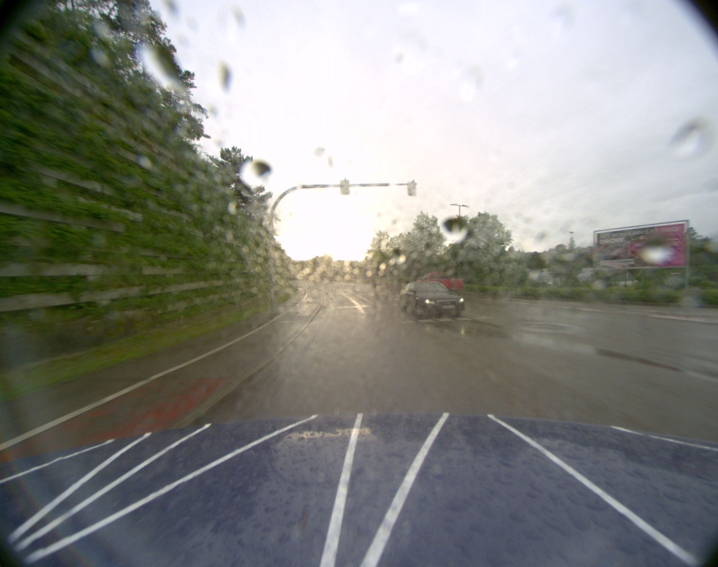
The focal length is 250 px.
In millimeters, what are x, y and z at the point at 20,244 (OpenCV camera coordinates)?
(-5995, -687, 4562)

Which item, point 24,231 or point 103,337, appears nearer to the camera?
point 24,231

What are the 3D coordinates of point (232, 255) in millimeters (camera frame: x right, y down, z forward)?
(-6772, -1492, 13678)

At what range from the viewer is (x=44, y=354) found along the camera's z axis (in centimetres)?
468

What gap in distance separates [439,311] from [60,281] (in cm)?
1010

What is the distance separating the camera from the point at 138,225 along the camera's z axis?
8229 millimetres

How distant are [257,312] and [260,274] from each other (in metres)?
6.28

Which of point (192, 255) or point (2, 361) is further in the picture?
point (192, 255)

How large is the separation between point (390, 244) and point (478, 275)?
73.6ft

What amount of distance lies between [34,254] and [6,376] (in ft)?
7.80

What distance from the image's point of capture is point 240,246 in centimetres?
1645

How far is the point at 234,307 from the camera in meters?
12.3

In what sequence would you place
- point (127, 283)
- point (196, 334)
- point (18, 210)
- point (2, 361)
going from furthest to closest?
point (196, 334), point (127, 283), point (18, 210), point (2, 361)

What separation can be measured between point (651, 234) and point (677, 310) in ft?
13.7

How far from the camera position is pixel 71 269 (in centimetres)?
552

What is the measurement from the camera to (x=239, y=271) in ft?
43.5

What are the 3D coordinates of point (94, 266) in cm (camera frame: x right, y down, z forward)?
(-625, -39, 608)

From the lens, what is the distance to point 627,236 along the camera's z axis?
43.3 ft

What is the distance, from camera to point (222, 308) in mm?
11093

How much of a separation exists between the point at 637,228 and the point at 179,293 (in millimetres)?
21098

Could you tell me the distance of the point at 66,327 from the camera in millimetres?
5141

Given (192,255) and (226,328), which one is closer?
(226,328)

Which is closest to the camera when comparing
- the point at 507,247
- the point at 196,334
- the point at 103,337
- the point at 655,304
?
the point at 103,337
